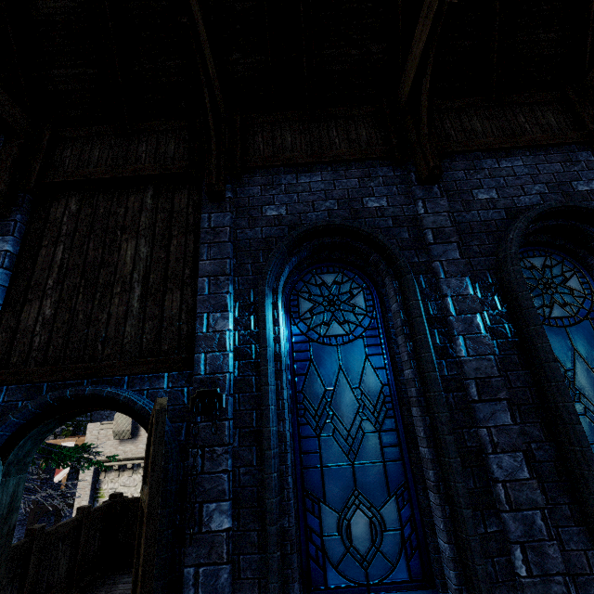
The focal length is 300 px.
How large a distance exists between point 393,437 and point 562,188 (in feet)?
13.8

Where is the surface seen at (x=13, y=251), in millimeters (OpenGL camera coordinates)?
(-3871, 615, -4055)

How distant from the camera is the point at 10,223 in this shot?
4.14 metres

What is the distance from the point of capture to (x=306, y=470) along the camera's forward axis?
11.1ft

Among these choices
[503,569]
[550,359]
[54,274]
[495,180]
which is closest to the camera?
[503,569]

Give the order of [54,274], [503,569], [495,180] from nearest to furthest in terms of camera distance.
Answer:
[503,569] → [54,274] → [495,180]

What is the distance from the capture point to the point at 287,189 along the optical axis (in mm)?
4324

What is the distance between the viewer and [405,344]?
134 inches

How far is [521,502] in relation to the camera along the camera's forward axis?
2824 millimetres

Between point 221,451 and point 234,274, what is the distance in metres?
2.04

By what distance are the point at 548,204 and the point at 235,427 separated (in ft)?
15.4

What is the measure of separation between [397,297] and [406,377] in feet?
3.08

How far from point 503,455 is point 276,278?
305cm

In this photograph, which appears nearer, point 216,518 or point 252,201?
point 216,518

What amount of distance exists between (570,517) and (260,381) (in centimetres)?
324

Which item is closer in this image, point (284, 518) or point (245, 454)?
point (284, 518)

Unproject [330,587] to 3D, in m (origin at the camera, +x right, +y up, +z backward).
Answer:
(0.34, -2.93, -2.99)

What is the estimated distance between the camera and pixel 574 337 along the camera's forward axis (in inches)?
152

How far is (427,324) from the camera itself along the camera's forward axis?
3.55m

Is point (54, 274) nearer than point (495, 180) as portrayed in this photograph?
Yes

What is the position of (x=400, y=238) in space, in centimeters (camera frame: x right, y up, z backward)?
(139, 79, -399)

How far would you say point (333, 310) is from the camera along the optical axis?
4.06 meters

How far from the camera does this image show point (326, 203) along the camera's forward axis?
166 inches
